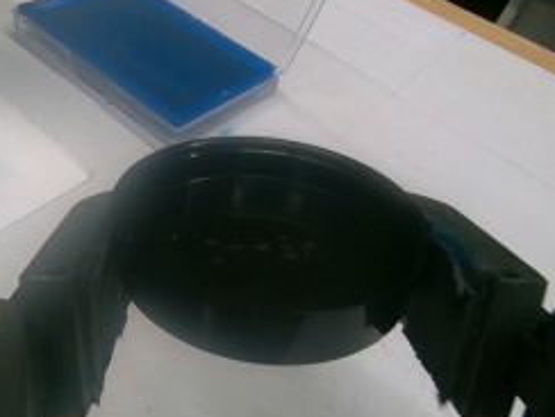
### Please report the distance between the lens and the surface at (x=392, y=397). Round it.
19 centimeters.

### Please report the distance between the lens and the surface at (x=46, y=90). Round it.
25 centimeters.

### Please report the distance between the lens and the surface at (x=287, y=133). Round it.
28 centimeters.

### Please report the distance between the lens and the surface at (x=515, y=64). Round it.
41 centimeters.

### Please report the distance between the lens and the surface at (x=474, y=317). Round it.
8 centimeters.

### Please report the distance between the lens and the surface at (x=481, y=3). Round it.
166 centimeters.

